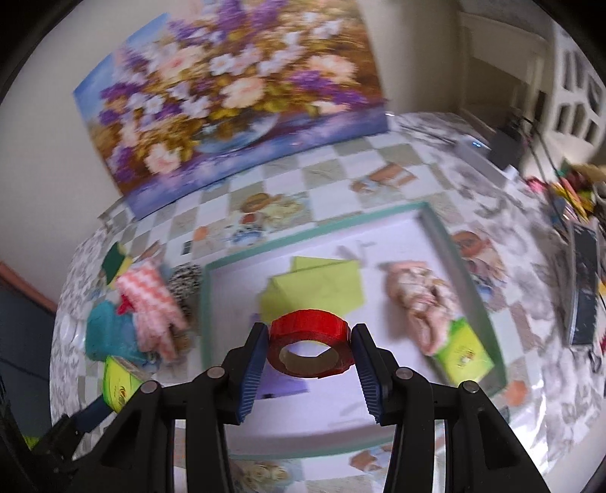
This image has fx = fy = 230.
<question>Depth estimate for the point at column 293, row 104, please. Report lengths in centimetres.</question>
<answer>About 33 centimetres</answer>
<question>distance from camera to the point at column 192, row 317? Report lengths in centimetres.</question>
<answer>About 28 centimetres</answer>
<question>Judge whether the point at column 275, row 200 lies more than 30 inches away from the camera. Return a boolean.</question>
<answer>False</answer>
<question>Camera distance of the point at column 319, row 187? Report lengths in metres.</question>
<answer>About 0.34 metres</answer>
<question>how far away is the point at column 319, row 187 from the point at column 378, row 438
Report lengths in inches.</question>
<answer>About 13 inches</answer>
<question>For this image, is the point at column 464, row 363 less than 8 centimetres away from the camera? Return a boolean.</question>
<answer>False</answer>
